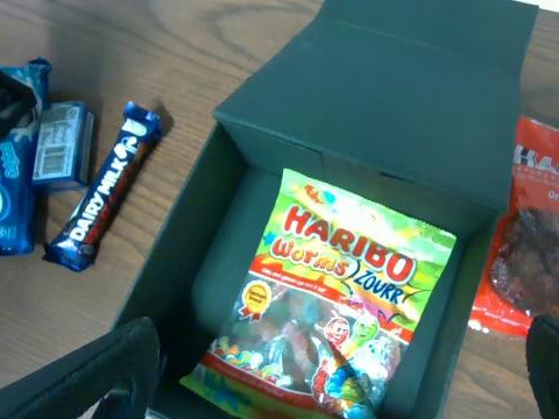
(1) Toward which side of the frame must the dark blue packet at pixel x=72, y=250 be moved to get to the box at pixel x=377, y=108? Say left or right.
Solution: right
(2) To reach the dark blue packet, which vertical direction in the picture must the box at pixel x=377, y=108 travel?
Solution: down
